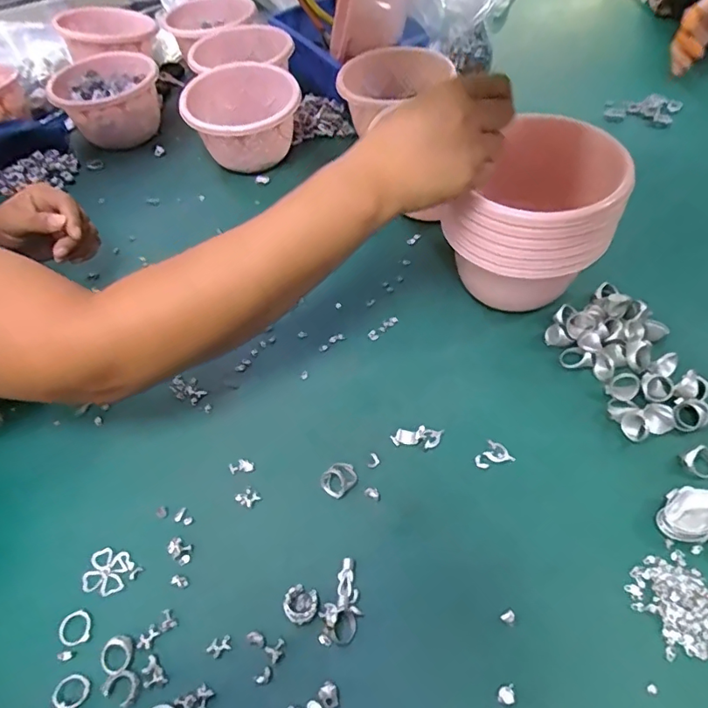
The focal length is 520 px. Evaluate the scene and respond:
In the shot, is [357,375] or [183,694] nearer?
[183,694]

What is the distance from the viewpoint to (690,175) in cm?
61.1

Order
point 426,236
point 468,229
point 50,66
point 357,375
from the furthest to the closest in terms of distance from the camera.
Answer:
point 50,66
point 426,236
point 357,375
point 468,229

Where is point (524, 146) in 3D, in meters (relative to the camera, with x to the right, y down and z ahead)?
(0.155, -0.190, 0.473)

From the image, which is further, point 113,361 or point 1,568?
point 1,568

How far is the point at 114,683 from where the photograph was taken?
13.71 inches

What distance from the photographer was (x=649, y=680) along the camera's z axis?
0.330 m

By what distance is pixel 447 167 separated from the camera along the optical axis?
364 mm

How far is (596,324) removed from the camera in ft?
1.588

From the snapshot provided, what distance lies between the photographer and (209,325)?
0.357m

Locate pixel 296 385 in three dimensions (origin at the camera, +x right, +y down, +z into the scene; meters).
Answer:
(-0.054, 0.029, 0.490)

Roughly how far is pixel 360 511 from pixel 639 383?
0.863ft

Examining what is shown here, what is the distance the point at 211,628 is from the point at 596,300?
0.438 meters

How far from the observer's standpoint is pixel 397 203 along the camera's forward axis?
37.9cm

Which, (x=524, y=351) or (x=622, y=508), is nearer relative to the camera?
(x=622, y=508)

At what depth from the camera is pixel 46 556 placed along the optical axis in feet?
1.320

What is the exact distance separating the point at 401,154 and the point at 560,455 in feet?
0.889

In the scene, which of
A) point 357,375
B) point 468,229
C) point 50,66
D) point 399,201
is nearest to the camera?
point 399,201

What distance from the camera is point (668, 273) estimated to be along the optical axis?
1.716 ft

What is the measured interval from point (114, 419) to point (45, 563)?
5.21 inches

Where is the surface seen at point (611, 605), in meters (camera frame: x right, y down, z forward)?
(0.178, 0.174, 0.357)

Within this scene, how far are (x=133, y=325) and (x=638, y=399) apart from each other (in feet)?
1.335

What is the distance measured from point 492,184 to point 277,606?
41.1 centimetres
